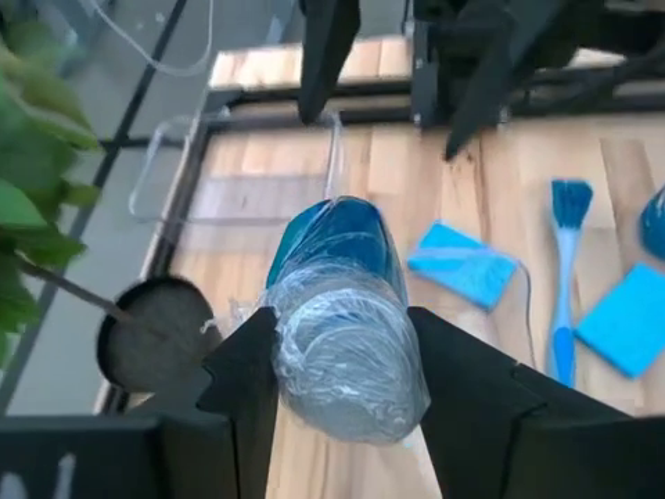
Relative to the camera, the point at column 196, row 327 sits at a depth of four hundred thirty-four millimetres.
The image puts the point at column 642, row 404 at a depth of four hundred nineteen millimetres.
Measured from the camera, the farther of the point at column 459, row 215 and the point at column 157, row 327 is the point at column 459, row 215.
The depth of the point at column 362, row 173 is six hundred millimetres.
Of the point at column 137, row 287 and the point at column 333, row 295, the more remote from the camera is the point at column 137, row 287.
Taking depth into account, the point at column 137, row 287 and the point at column 196, row 327 are eighty-four millimetres apart.
